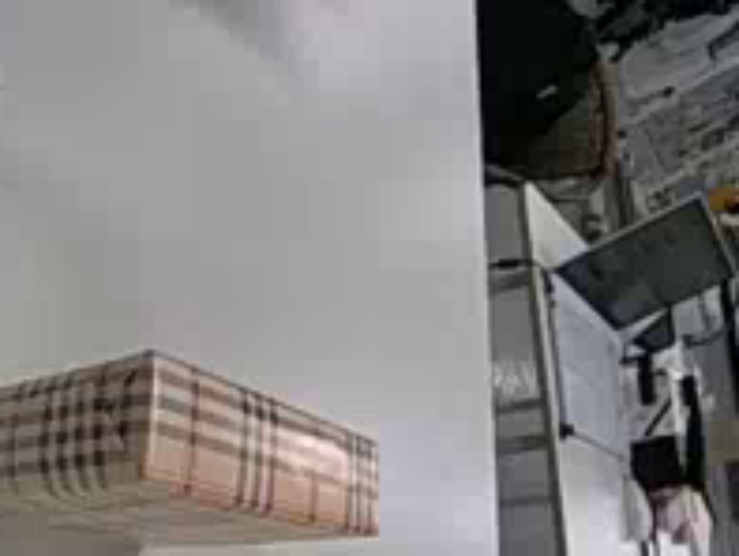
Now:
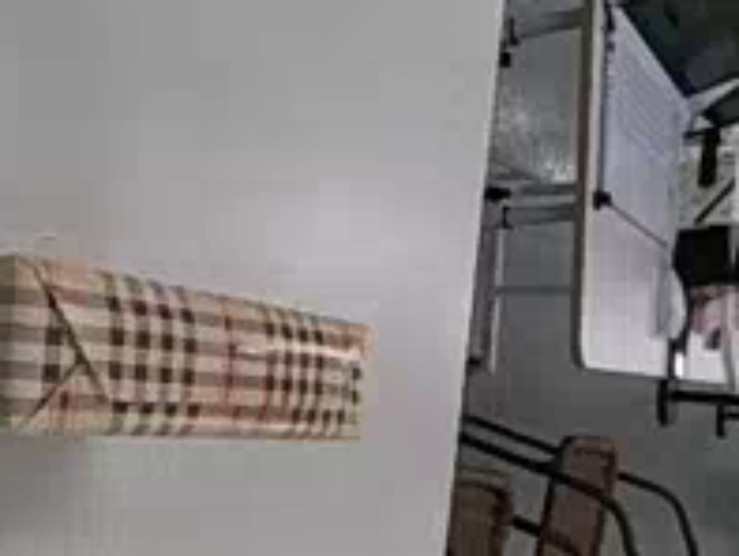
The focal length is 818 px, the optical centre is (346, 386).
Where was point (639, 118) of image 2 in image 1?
[583, 356]
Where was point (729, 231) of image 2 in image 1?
[675, 440]
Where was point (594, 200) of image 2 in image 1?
[560, 433]
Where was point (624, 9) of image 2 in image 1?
[558, 273]
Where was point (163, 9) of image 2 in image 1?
[295, 391]
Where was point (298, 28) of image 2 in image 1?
[369, 378]
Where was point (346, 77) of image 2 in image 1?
[400, 403]
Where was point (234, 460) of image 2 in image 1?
out of view
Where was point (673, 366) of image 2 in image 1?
out of view
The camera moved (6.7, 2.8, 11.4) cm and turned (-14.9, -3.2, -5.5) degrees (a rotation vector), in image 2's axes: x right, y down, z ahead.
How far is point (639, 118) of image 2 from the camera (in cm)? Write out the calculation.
Match in image 1: (583, 356)
Lens distortion: small
Without the rotation = (583, 356) rotated by (14.9, 3.2, 5.5) degrees = (657, 161)
Parallax in y = 161 − 118 = 43 px
Pixels from centre = 161 − 386 = -225 px
Depth = (focal length × move down − pixels from centre × move ahead) ÷ parallax = (818 × 2.8 − (-225) × 11.4) ÷ 43 = (2290.4 − (-2565)) ÷ 43 = 4855.4 ÷ 43 = 112.9 cm
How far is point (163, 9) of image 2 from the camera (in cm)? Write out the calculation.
Match in image 1: (295, 391)
Lens distortion: small
Without the rotation = (295, 391) rotated by (14.9, 3.2, 5.5) degrees = (350, 171)
Parallax in x = 350 − 163 = 187 px
Pixels from centre = 350 − 346 = 4 px
Depth = (focal length × move right − pixels from centre × move ahead) ÷ parallax = (818 × 6.7 − 4 × 11.4) ÷ 187 = (5480.6 − 45.6) ÷ 187 = 5435 ÷ 187 = 29.1 cm
